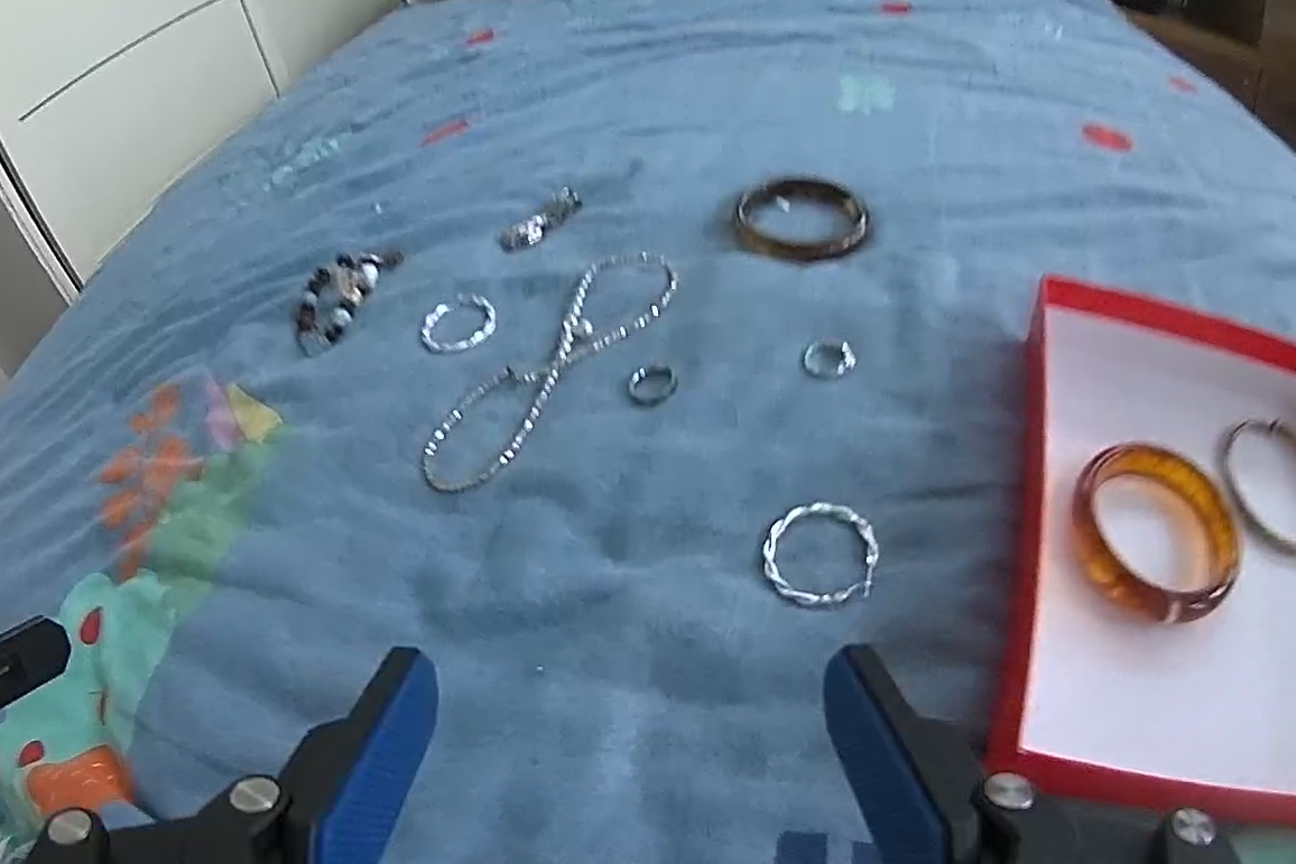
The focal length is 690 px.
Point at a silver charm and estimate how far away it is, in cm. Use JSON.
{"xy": [811, 510], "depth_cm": 23.8}
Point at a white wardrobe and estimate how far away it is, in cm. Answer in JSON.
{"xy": [132, 45], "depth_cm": 84.9}
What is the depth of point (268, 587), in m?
0.267
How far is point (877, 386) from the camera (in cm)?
26.4
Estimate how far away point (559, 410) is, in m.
0.295
